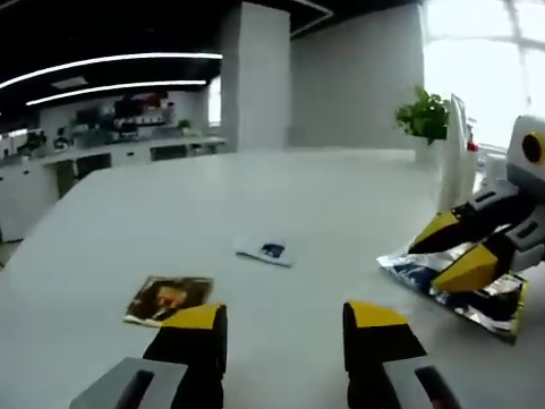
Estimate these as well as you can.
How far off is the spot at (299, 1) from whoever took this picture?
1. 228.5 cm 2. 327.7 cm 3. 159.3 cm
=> 1
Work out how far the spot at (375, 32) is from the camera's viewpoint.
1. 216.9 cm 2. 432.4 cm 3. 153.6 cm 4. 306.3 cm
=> 1
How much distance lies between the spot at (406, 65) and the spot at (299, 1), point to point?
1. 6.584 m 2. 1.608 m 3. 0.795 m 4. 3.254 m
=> 2
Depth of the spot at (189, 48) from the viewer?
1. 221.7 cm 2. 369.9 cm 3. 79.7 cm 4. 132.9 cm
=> 2
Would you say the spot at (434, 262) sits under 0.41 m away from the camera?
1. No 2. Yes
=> 2
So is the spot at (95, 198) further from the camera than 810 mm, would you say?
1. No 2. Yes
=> 1
